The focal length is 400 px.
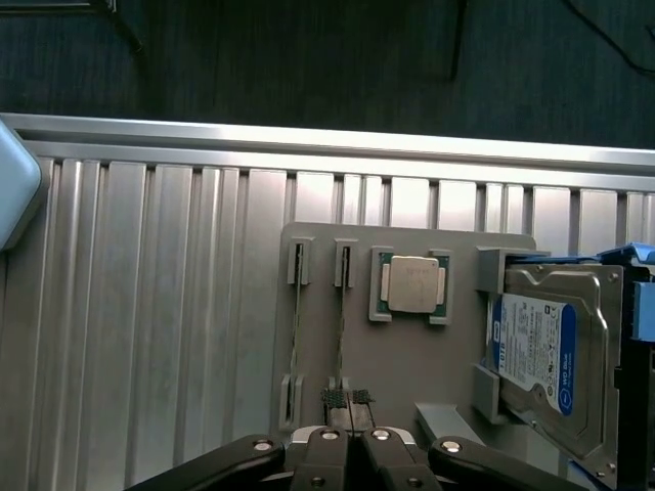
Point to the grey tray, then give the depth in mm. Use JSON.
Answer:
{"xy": [410, 380], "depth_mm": 323}

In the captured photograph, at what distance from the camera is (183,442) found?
33.2 centimetres

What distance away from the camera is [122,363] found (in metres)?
0.33

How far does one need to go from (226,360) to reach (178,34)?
3.909 feet

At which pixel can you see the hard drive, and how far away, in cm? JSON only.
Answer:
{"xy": [553, 352], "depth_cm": 22.6}

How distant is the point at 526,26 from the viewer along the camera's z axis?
3.991ft

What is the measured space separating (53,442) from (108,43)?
123.7 centimetres

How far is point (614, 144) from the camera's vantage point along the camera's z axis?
3.907ft

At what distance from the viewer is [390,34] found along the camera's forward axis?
1.20 meters

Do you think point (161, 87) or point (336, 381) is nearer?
point (336, 381)

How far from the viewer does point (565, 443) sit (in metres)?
0.21

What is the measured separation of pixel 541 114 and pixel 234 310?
1212mm

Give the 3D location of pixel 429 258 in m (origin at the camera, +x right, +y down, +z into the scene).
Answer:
(0.081, 0.006, 0.319)

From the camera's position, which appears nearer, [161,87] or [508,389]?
[508,389]

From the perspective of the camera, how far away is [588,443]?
0.635 ft

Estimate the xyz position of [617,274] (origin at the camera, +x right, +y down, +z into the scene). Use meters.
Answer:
(0.133, 0.011, 0.183)

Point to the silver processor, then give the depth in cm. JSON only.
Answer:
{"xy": [412, 282], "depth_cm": 31.3}

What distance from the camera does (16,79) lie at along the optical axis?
119.1 centimetres

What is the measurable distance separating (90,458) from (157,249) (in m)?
0.18

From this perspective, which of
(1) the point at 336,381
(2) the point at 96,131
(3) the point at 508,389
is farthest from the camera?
(2) the point at 96,131
